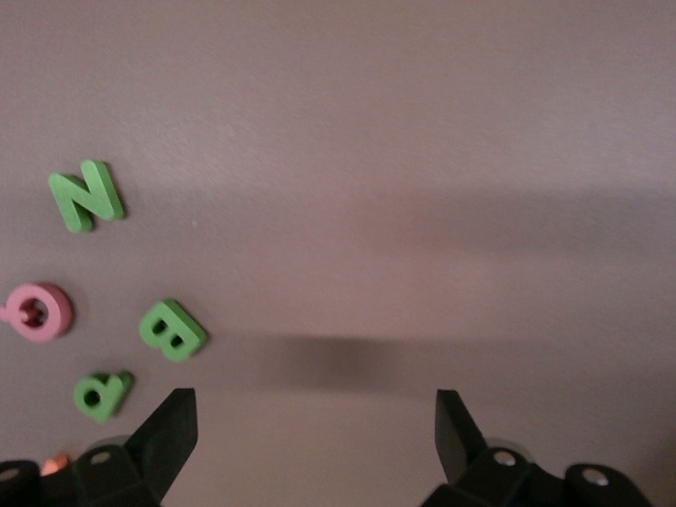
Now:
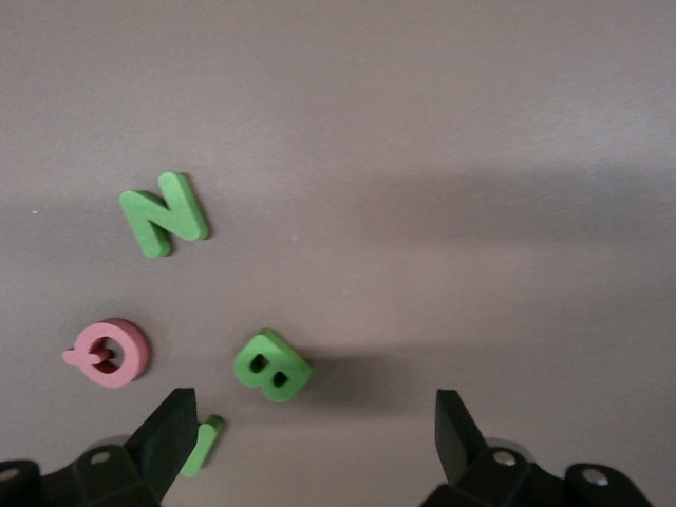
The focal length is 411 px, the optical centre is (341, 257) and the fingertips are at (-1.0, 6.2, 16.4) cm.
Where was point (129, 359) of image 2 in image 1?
[52, 318]
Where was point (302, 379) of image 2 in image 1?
[195, 343]
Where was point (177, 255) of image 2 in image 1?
[96, 231]
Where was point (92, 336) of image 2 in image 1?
[22, 296]
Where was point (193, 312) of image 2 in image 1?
[109, 280]
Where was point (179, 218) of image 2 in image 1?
[97, 199]
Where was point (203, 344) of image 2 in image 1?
[116, 309]
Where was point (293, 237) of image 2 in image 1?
[194, 222]
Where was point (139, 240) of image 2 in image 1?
[64, 216]
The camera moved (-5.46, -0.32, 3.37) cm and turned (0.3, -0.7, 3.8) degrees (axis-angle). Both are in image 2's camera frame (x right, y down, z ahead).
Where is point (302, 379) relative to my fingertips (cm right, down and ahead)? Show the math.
In image 1: (195, 343)
Lens distortion: small
With the camera's turn undone = (195, 343) rotated by (-0.3, 0.7, -3.8) degrees = (207, 354)
Parallax in x = 207 − 302 = -95 px
Pixels from centre = 207 − 341 = -134 px
Depth = (focal length × move right − pixels from centre × move ahead) ÷ parallax = (411 × (-5.46) − (-134) × 3.37) ÷ (-95) = (-2244.06 − (-451.58)) ÷ (-95) = -1792.48 ÷ (-95) = 18.9 cm
Right of the camera = (x − centre x) × depth ÷ focal length = (302 − 341) × 18.9 ÷ 411 = -1.8 cm
Down from the camera = (y − centre y) × depth ÷ focal length = (379 − 257) × 18.9 ÷ 411 = 5.6 cm
From the fingertips = (right, down, depth) − fingertips = (-1.8, 5.6, 18.9) − (-1.0, 6.2, 16.4) = (-0.8, -0.6, 2.5) cm
Between the fingers? no
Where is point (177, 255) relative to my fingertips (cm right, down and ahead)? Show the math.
In image 1: (96, 231)
Lens distortion: small
With the camera's turn undone = (96, 231) rotated by (-0.3, 0.7, -3.8) degrees = (102, 249)
Parallax in x = 102 − 177 = -75 px
Pixels from centre = 102 − 341 = -239 px
Depth = (focal length × move right − pixels from centre × move ahead) ÷ parallax = (411 × (-5.46) − (-239) × 3.37) ÷ (-75) = (-2244.06 − (-805.43)) ÷ (-75) = -1438.63 ÷ (-75) = 19.2 cm
Right of the camera = (x − centre x) × depth ÷ focal length = (177 − 341) × 19.2 ÷ 411 = -7.7 cm
Down from the camera = (y − centre y) × depth ÷ focal length = (255 − 257) × 19.2 ÷ 411 = -0.1 cm
From the fingertips = (right, down, depth) − fingertips = (-7.7, -0.1, 19.2) − (-1.0, 6.2, 16.4) = (-6.7, -6.3, 2.8) cm
Between the fingers? no
